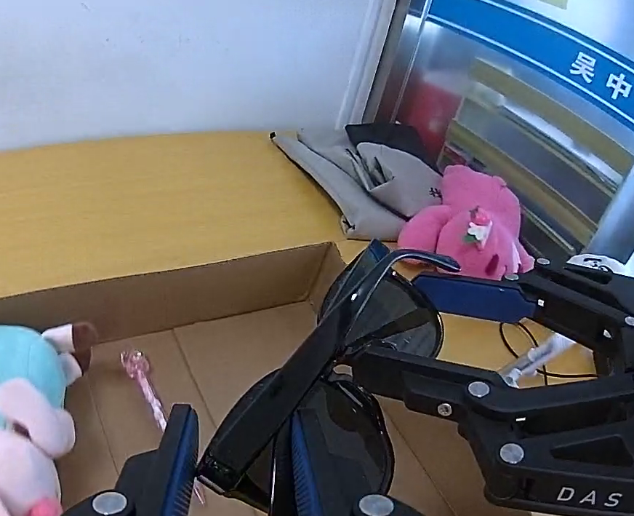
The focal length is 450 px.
Input: Which sits in front relative to the camera, the point at (612,186) or the pink plush toy near (465,225)? Use a full sentence.
Output: Of the point at (612,186) and the pink plush toy near (465,225), the one in front from the camera's view is the pink plush toy near (465,225).
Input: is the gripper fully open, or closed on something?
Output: Closed on the sunglasses
Input: Between the open cardboard box near (108,291) and the yellow wooden table near (22,218), which is at greater depth? Use a full sentence.
Output: Of the open cardboard box near (108,291) and the yellow wooden table near (22,218), the one sitting further away is the yellow wooden table.
Input: Quick one: depth of the pink pen near (145,378) (cm)? Use a full sentence.
Output: In this image, the depth of the pink pen near (145,378) is roughly 36.0 cm.
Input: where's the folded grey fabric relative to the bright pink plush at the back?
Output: The folded grey fabric is on the table next to the pink plush, to its left.
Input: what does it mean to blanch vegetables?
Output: Boil briefly, then chill in ice water
Input: Say which is nearer to the lens: the point at (450,292) or the grey bag near (356,174). Use a full sentence.
Output: Out of the point at (450,292) and the grey bag near (356,174), closest to the camera is the point at (450,292).
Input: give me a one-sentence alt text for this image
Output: A robot gripper holds a pair of dark sunglasses over an open cardboard box on a wooden table.
